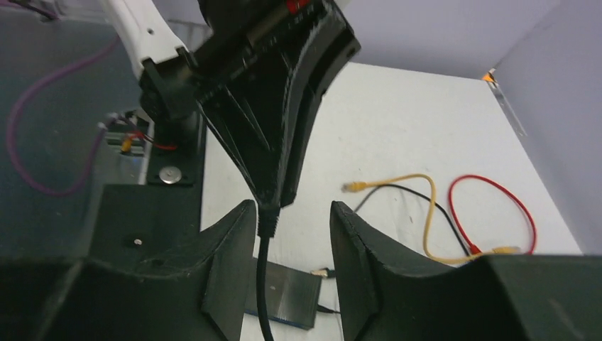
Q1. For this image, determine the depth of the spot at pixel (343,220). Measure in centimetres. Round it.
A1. 11 centimetres, roughly.

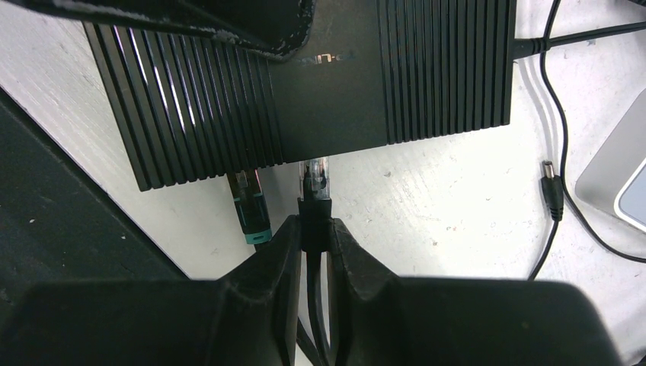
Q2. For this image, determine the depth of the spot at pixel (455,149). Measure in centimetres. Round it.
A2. 16 centimetres, roughly.

